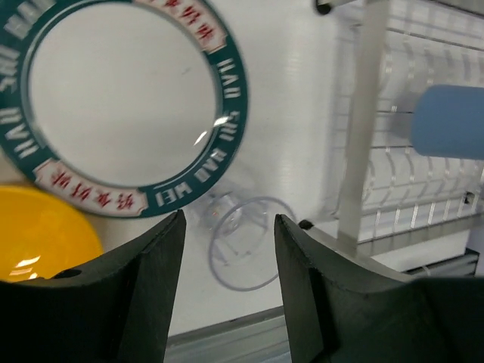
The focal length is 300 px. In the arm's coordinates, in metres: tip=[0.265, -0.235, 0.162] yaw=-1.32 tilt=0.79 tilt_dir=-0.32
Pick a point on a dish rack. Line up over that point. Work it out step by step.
Dish rack: pixel (401, 197)
Spot straight below the gripper: (160, 168)
Offset right in the image ~ 0.370 m
Offset up in the image ~ -0.076 m
Image right, in the arm's axes = (cos(yaw), sin(yaw)) = (cos(-1.32), sin(-1.32)) = (0.248, -0.969)
Image up, in the arm's axes = (-sin(yaw), cos(yaw)) = (0.969, 0.248)
Move = offset right * image right + offset up * image up = 0.370 * (0.248, -0.969) + (-0.076) * (0.969, 0.248) = (0.018, -0.377) m
New position = tip + move = (0.265, -0.235) + (0.018, -0.377) = (0.283, -0.612) m
Distance to move = sqrt(0.018**2 + (-0.377)**2) = 0.377 m
Lined up to begin with (within 0.02 m)? 0.377 >= 0.02, so no
